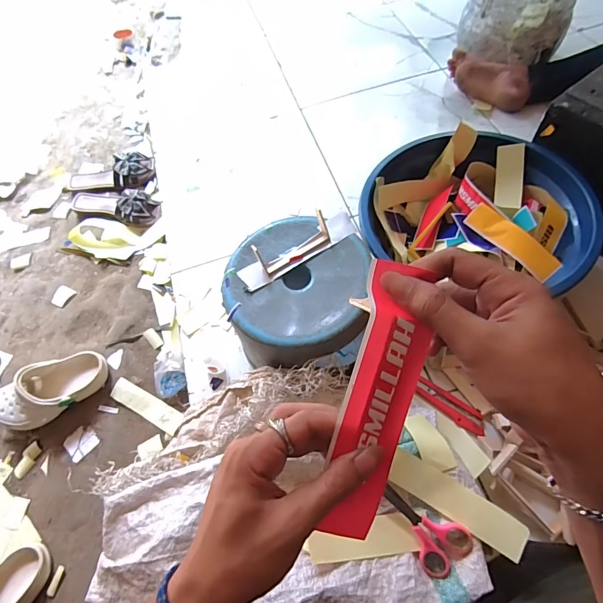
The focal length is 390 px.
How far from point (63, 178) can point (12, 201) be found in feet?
0.50

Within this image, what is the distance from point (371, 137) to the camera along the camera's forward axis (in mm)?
908

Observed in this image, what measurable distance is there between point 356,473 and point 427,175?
635mm

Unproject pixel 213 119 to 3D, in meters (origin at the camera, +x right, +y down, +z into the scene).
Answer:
(-0.233, -0.484, 1.021)

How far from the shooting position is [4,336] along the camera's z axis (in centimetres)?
89.9

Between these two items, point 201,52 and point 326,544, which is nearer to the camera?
point 326,544

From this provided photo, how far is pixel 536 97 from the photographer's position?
88.8cm

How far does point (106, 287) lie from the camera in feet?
3.02

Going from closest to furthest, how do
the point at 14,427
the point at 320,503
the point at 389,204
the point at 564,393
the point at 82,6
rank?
the point at 564,393, the point at 320,503, the point at 389,204, the point at 14,427, the point at 82,6

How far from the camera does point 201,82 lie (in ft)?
3.66

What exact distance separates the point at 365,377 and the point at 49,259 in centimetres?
101.8

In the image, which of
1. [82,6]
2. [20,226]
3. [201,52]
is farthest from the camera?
[82,6]

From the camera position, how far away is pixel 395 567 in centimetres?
46.5

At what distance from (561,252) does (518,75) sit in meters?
0.48

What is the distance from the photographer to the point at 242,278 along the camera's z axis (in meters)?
0.57

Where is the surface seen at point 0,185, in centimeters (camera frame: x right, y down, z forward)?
(-86.3, -33.3, 110.6)

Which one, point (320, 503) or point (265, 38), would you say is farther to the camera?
point (265, 38)

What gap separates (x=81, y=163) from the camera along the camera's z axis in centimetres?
112.8

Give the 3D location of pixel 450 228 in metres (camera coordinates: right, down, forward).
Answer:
(0.264, -0.129, 0.681)

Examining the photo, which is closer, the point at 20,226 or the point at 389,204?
the point at 389,204

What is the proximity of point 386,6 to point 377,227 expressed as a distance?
3.059 feet

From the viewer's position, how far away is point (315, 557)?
0.44 m

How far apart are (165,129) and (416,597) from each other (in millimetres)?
1107
